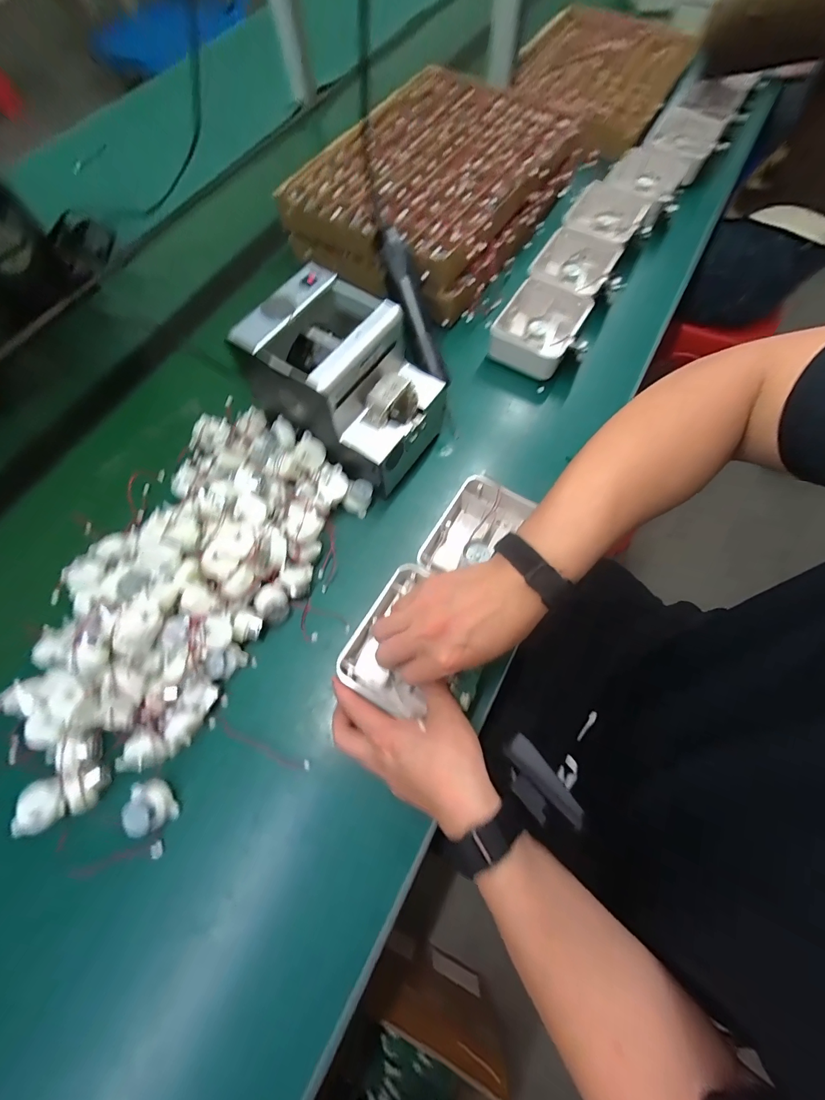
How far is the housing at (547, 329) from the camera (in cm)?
55.2
